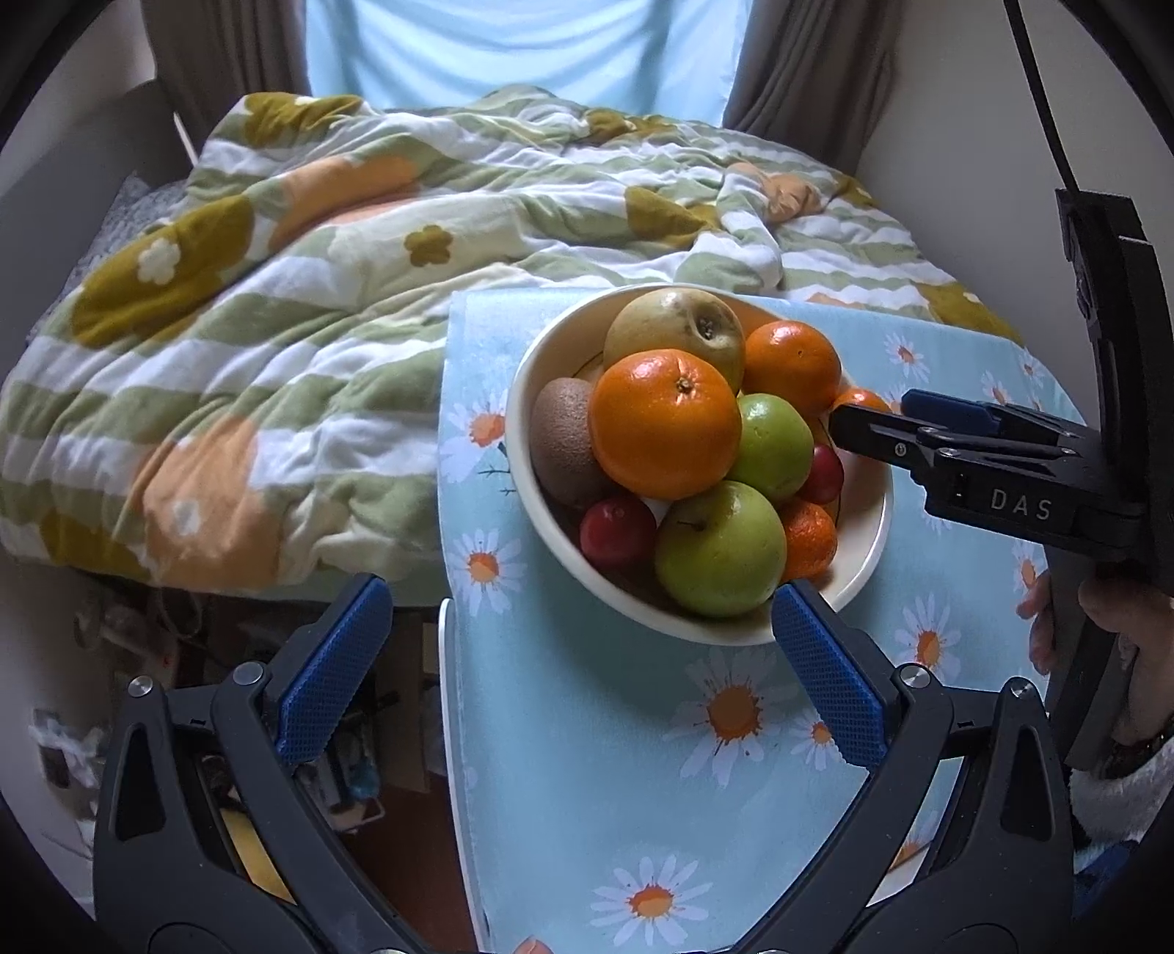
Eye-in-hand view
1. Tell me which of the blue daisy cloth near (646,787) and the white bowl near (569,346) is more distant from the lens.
the white bowl
